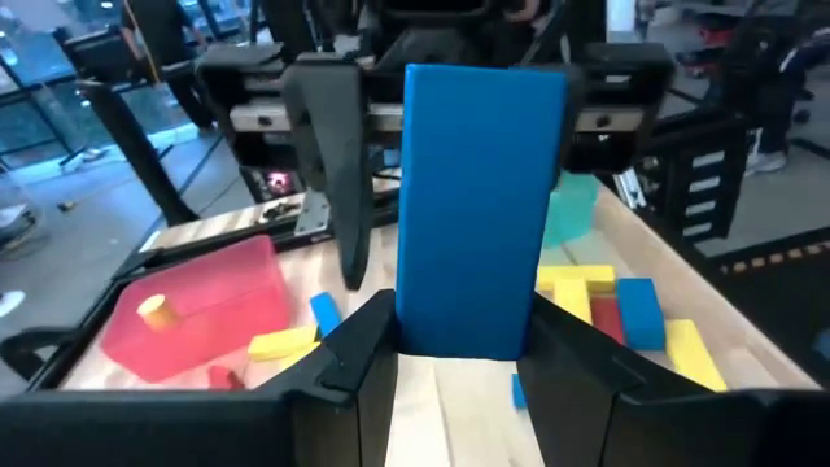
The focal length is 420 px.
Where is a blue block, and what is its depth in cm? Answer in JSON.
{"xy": [483, 112], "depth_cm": 7.6}
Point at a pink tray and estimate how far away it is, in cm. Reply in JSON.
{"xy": [217, 331], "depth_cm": 45.6}
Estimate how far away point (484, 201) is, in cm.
8.2
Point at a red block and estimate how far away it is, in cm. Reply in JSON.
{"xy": [603, 304], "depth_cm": 38.7}
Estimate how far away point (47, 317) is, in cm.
224.1
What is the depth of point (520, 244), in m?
0.09
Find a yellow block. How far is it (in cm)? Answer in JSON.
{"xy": [272, 345], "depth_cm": 44.8}
